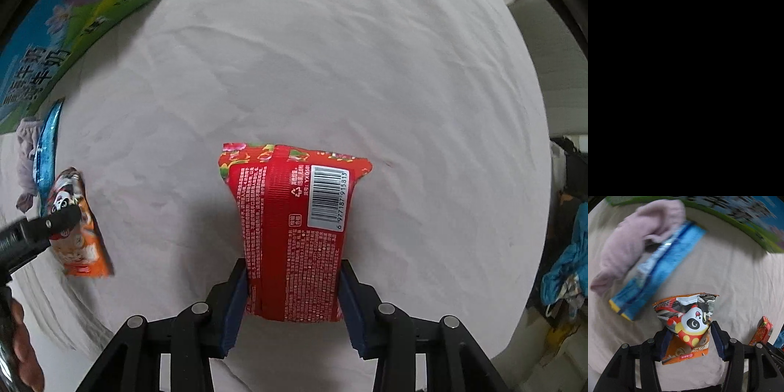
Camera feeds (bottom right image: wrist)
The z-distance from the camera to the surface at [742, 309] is 112 millimeters.
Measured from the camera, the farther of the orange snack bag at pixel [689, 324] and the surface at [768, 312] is the surface at [768, 312].
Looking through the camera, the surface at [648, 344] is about 62 millimeters away.
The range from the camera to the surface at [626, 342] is 96 millimeters.
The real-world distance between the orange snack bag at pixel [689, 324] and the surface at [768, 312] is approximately 171 millimeters.
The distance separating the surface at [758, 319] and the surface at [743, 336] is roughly 44 millimeters.
